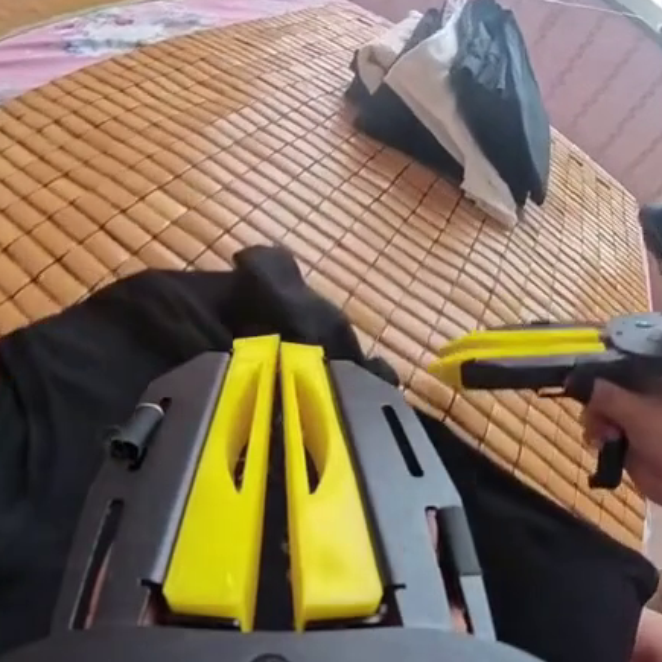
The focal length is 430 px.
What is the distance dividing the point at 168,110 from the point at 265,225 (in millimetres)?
217

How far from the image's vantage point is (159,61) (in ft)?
1.684

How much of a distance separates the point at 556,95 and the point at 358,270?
1510mm

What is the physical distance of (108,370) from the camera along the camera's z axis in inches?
10.76

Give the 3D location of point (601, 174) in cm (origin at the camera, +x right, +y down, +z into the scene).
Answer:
(68.6, -38.9, 92.1)

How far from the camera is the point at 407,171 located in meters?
0.555

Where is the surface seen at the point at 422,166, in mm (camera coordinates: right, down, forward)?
(132, -231, 577)

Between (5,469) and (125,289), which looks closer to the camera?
(5,469)

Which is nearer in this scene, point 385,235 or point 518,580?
point 518,580

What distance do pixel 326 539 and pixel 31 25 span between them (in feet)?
2.728

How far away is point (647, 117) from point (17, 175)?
185.0cm

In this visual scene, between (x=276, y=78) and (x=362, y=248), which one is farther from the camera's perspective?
(x=276, y=78)

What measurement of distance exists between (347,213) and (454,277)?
13.8 cm

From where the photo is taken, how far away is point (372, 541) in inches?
2.76

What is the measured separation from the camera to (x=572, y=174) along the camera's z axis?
827mm

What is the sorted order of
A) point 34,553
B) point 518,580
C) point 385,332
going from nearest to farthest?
point 34,553
point 518,580
point 385,332

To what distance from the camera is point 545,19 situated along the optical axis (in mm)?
1195

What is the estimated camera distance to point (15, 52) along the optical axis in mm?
433

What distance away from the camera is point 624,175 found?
1414mm

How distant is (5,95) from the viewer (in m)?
0.383

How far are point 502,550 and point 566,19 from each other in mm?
1689

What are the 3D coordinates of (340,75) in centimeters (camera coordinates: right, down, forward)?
(2.3, -43.3, 65.6)

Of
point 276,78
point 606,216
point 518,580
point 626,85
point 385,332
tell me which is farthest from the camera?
point 626,85
